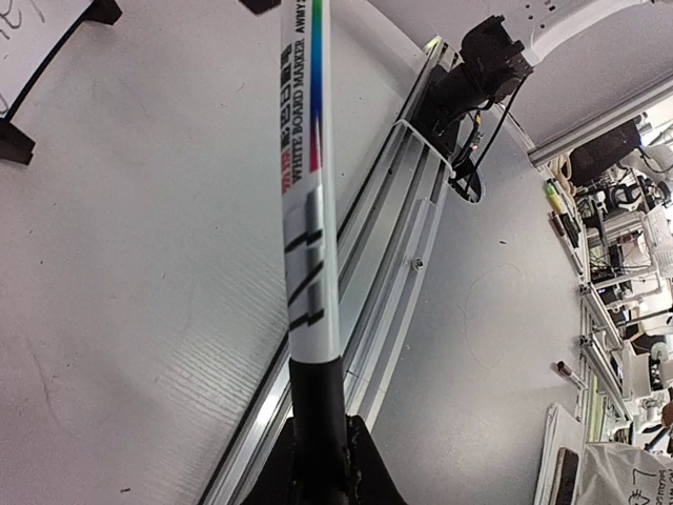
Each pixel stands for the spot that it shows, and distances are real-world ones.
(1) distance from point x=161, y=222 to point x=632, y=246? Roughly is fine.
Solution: 3787 millimeters
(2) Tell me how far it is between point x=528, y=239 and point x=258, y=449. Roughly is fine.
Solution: 483 millimeters
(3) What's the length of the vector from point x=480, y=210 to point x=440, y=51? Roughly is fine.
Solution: 321 millimeters
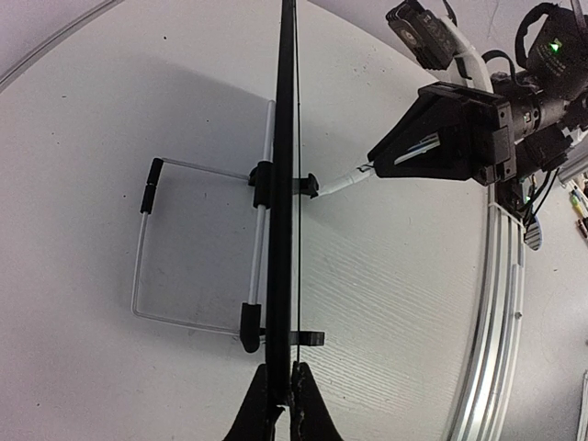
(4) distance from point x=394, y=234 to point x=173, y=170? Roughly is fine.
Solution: 260 millimeters
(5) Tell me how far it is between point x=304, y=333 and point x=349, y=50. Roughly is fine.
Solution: 463 millimeters
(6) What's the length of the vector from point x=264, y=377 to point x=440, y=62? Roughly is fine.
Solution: 220 millimeters
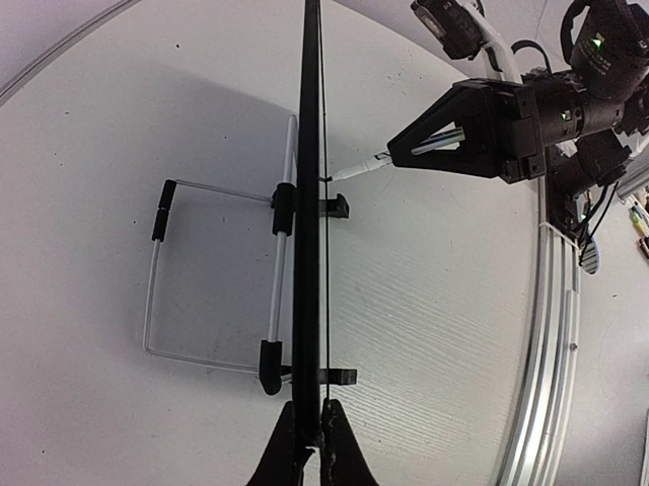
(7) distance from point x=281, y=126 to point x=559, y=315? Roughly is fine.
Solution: 425 millimeters
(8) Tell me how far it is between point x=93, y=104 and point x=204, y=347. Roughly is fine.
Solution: 291 millimeters
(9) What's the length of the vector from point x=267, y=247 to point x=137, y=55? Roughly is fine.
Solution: 307 millimeters
